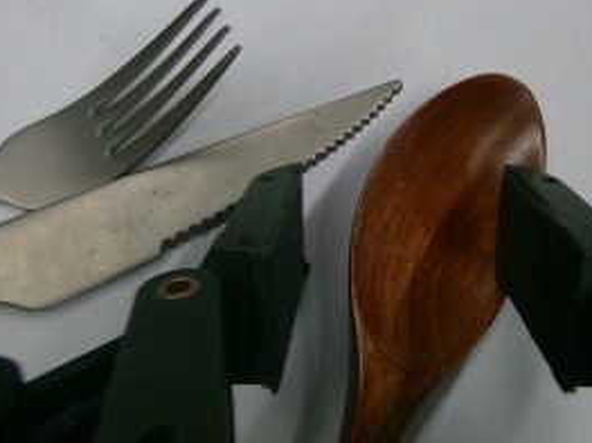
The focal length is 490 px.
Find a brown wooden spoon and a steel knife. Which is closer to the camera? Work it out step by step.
Brown wooden spoon: at (424, 241), depth ≈ 8.3 cm
Steel knife: at (109, 230), depth ≈ 10.3 cm
Comparison: 8.3 < 10.3
Closer: brown wooden spoon
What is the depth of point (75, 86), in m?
0.12
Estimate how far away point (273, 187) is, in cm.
8.7
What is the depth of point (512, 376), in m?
0.10
